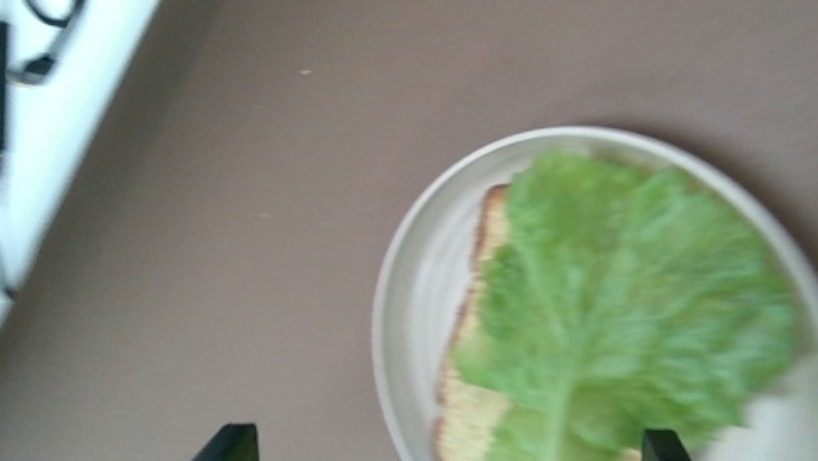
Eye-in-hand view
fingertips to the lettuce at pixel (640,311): 9.3 cm
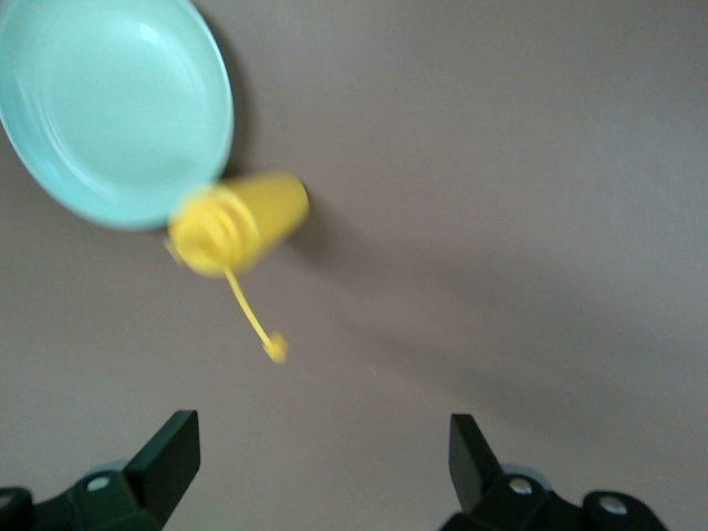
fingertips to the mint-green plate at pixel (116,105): 32.9 cm
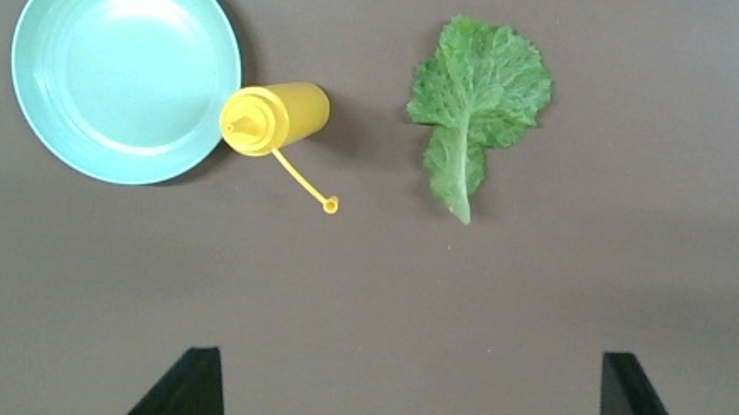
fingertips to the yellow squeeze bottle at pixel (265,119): 29.4 cm
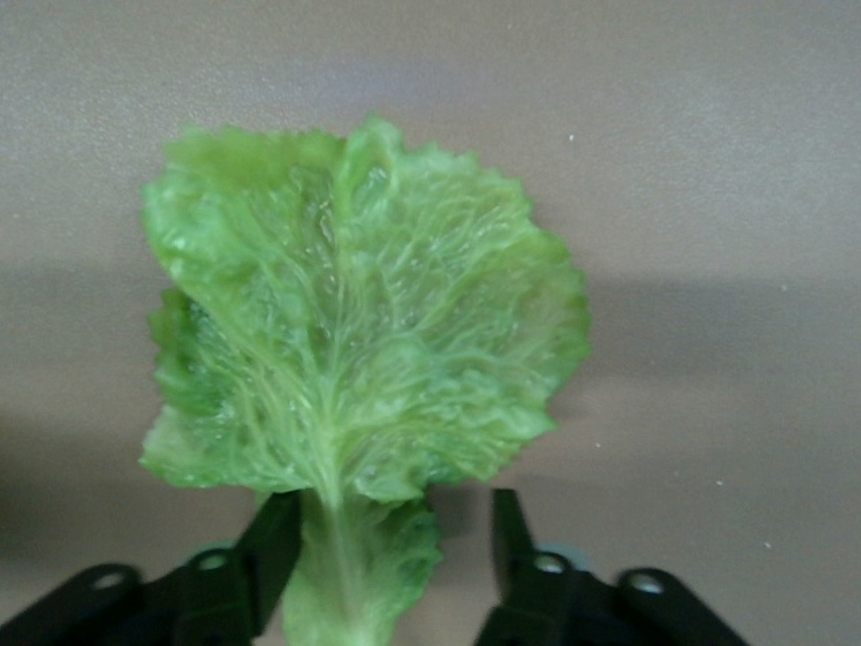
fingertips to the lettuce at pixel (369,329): 7.4 cm
